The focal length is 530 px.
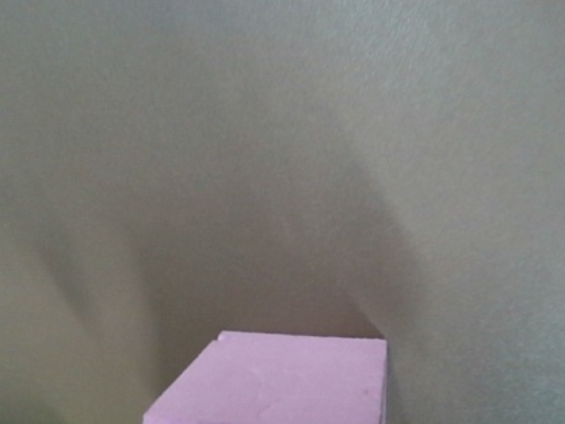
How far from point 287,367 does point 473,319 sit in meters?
0.06

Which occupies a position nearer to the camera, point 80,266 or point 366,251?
point 366,251

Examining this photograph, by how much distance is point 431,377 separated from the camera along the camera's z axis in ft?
0.58

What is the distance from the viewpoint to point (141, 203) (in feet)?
0.63

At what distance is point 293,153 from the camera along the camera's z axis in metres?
0.18

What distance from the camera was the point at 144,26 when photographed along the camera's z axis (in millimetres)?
186

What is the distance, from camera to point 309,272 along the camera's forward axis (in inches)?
7.21

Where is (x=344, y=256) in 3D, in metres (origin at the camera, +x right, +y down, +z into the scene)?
(0.021, 0.015, 0.180)

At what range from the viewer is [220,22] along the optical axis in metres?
0.18

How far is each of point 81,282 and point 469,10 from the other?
165 mm

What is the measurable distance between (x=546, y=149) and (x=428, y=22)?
53 millimetres

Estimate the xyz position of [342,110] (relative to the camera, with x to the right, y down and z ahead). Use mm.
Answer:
(19, -33, 175)

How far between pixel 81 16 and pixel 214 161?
0.231 ft

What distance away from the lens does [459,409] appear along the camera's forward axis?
0.18 metres

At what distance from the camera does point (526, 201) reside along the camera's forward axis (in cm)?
16.7

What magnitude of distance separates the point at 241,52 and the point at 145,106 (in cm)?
3.9

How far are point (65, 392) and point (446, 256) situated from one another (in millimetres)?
161

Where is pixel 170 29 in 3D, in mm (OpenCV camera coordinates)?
(-39, -62, 184)

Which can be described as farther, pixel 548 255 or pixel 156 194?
pixel 156 194

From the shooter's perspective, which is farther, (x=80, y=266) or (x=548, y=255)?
(x=80, y=266)

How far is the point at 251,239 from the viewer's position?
0.610 ft
